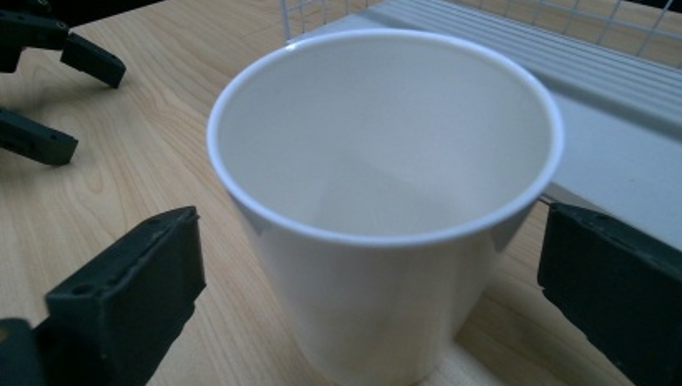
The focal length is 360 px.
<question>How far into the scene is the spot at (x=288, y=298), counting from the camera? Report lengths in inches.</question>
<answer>Close to 3.7 in.</answer>
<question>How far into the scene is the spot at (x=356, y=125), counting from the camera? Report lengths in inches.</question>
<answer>Close to 4.7 in.</answer>
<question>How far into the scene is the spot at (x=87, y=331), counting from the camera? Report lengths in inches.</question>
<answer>Close to 2.2 in.</answer>
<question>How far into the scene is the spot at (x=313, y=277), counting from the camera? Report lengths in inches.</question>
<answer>Close to 2.8 in.</answer>
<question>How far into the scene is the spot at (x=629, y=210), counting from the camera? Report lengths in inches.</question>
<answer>Close to 6.4 in.</answer>
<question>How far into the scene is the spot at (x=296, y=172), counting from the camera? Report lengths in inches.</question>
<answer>Close to 4.6 in.</answer>
